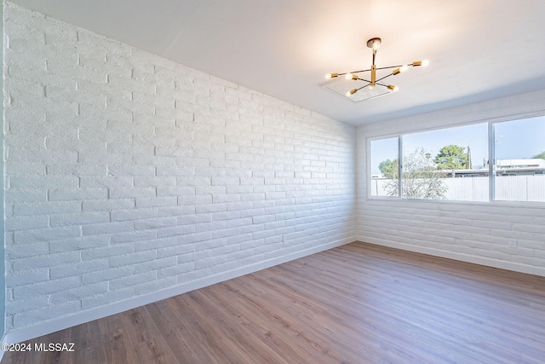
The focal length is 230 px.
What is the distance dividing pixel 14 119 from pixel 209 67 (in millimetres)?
1711

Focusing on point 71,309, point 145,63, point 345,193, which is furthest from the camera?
point 345,193

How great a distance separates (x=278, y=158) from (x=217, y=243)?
1496 mm

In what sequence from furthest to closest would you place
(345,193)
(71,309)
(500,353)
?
(345,193) > (71,309) > (500,353)

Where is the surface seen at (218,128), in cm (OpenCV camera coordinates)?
(-67, -66, 284)

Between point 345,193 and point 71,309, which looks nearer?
point 71,309

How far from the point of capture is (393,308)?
224 cm

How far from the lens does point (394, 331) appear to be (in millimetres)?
1892

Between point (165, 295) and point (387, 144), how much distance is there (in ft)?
14.7

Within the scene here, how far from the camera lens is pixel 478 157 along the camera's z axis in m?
3.56

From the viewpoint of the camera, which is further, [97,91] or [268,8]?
[97,91]

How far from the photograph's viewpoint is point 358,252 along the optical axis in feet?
13.3

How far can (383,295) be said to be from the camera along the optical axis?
8.22 feet

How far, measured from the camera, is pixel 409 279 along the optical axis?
2.91 m

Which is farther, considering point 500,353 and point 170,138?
point 170,138

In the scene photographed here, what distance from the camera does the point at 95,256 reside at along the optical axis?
205 centimetres

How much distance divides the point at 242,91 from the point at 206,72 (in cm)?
52

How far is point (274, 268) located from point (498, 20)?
339 cm

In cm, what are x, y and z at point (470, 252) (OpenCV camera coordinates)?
(304, 108, 353)

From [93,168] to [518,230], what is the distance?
515 centimetres

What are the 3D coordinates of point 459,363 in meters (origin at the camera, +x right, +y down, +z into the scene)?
(1.25, 1.22, 1.54)

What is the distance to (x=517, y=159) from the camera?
10.6ft

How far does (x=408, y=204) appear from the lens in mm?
4223
